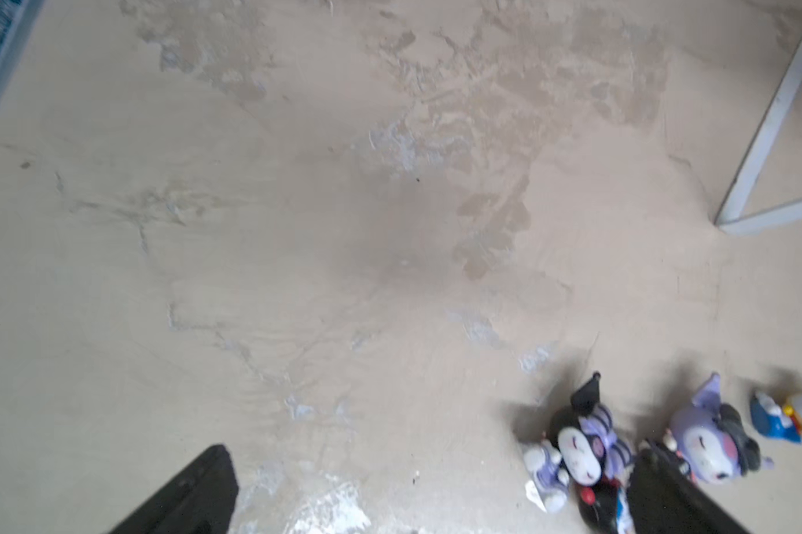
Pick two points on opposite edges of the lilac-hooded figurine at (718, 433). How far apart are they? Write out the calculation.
True size ≈ 3.6 cm
Endpoints: (680, 457), (740, 420)
Size in the image = √((740 - 680)² + (457 - 420)²) = 70 px
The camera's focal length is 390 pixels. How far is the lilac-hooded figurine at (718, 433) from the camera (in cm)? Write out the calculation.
Depth = focal length × true size / size in the image = 390 × 3.6 / 70 = 20.1 cm
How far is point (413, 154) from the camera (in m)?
0.256
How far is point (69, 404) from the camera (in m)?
0.217
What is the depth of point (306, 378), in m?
0.228
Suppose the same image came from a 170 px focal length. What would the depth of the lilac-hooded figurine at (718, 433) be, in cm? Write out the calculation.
Depth = focal length × true size / size in the image = 170 × 3.6 / 70 = 8.7 cm
